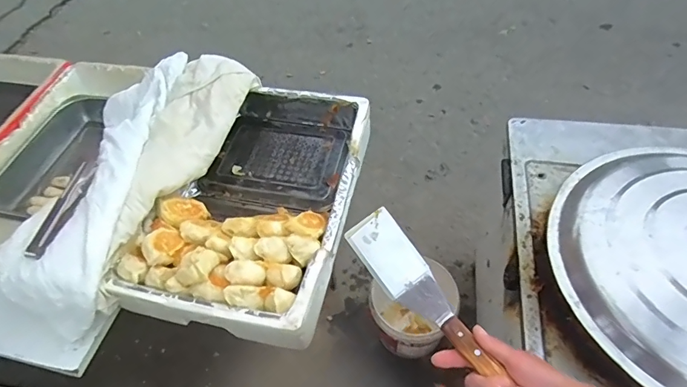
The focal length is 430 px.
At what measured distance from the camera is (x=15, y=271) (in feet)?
2.489

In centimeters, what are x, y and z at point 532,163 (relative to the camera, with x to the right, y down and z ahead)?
(45.9, -7.3, 103.9)

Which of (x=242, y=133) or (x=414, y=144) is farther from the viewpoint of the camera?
(x=414, y=144)

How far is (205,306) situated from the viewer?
2.425ft

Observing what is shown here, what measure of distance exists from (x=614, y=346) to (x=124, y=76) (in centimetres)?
126.9

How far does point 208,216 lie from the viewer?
3.079 feet

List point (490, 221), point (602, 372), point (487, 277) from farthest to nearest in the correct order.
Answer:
point (490, 221) > point (487, 277) > point (602, 372)

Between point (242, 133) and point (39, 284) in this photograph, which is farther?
point (242, 133)

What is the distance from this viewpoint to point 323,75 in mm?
2373

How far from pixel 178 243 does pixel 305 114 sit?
49.3 centimetres

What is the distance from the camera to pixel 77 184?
84.1 centimetres

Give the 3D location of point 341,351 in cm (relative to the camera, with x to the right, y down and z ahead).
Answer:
(-0.7, 52.7, 142.6)

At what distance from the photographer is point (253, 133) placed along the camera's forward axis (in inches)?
43.85

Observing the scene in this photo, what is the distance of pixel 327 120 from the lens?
3.719 ft

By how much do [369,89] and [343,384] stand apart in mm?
1442

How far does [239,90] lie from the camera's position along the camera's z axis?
105.2 cm

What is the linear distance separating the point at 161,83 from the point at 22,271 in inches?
20.55

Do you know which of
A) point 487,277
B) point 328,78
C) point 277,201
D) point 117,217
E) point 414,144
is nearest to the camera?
point 117,217

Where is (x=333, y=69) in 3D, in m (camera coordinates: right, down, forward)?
(-0.055, -0.679, 2.348)

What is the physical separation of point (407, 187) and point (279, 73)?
1.094m

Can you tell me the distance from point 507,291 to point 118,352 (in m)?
1.321

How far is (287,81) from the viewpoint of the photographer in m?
2.473

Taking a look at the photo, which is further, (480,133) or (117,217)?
(480,133)
